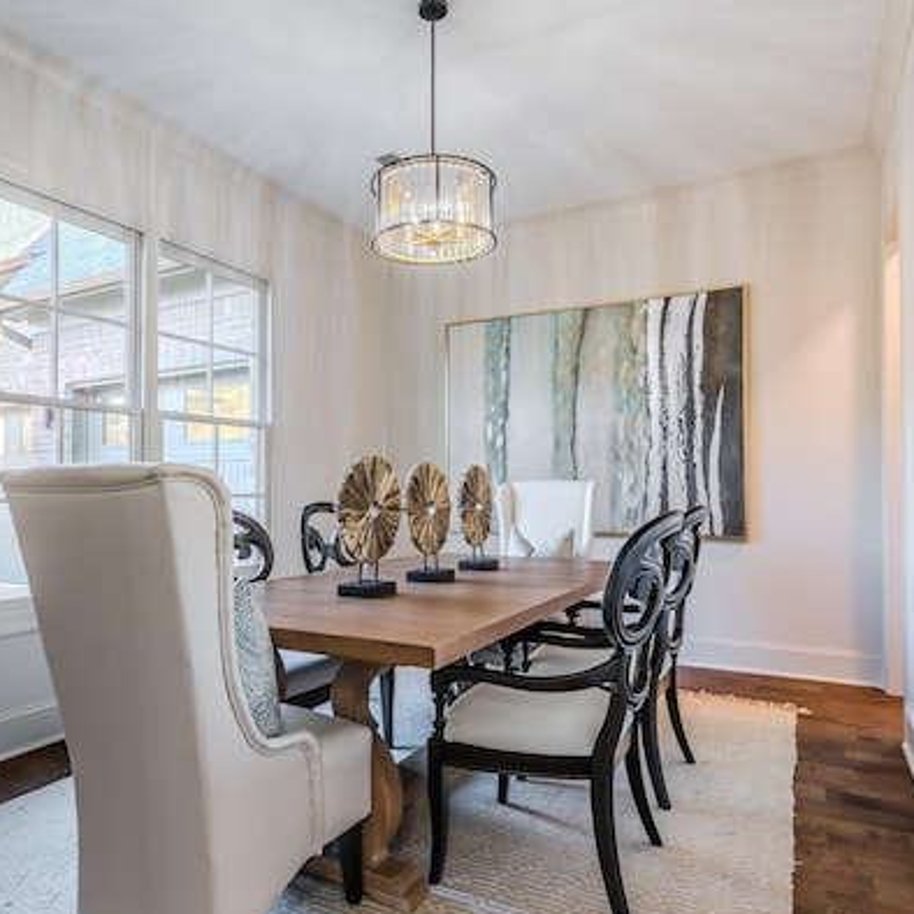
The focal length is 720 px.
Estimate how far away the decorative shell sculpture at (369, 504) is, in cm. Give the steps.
Opposite edges: (367, 455), (372, 566)
Real size ≈ 31.9 cm
Size in pixels = √((372 - 367)² + (566 - 455)²) = 111 px
Depth = focal length × real size / size in pixels = 720 × 31.9 / 111 = 206.9 cm
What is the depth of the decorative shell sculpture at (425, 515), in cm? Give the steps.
Opposite edges: (423, 462), (433, 557)
Real size ≈ 31.3 cm
Size in pixels = √((433 - 423)² + (557 - 462)²) = 96 px
Depth = focal length × real size / size in pixels = 720 × 31.3 / 96 = 234.8 cm
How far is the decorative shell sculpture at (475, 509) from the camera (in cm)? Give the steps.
Opposite edges: (476, 463), (476, 553)
Real size ≈ 33.8 cm
Size in pixels = 553 - 463 = 90 px
Depth = focal length × real size / size in pixels = 720 × 33.8 / 90 = 270.4 cm
